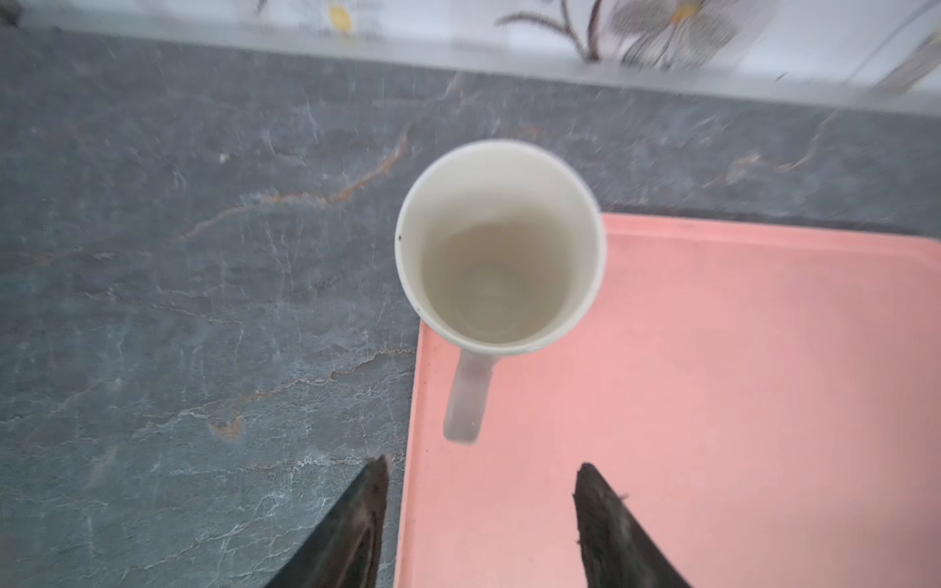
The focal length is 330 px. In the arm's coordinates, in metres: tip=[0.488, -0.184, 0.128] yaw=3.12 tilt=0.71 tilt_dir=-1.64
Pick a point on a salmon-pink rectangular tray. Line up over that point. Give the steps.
Salmon-pink rectangular tray: pixel (740, 384)
Going straight down, the gripper lands at: (470, 424)
Gap right in the image ≈ 0.178 m
Gap up in the image ≈ 0.021 m
Image right, in the arm's axes = (cos(yaw), sin(yaw)) = (cos(3.12), sin(3.12)) = (-1.000, 0.022)
Image up, in the arm's axes = (-sin(yaw), cos(yaw)) = (-0.022, -1.000)
Move = gap right × image right + gap up × image up = 0.178 × (-1.000, 0.022) + 0.021 × (-0.022, -1.000) = (-0.178, -0.017) m
Target = tip + move = (0.488, -0.184) + (-0.178, -0.017) = (0.310, -0.201) m
Length of the move = √((-0.178)² + (-0.017)²) = 0.179 m
Lined up already (within 0.02 m)? 0.179 ≥ 0.02, so no
